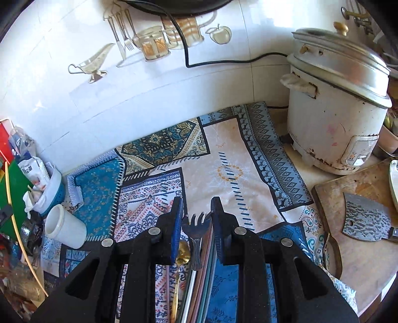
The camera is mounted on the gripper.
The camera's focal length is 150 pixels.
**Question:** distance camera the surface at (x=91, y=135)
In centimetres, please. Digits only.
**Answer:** 35.9

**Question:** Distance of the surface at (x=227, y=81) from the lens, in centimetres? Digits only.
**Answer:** 31.4

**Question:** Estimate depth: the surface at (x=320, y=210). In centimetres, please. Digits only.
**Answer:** 20.2

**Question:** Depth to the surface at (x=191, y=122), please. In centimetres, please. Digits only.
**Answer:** 37.3

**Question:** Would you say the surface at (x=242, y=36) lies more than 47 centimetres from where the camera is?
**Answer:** Nope

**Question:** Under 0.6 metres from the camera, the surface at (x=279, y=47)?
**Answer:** Yep

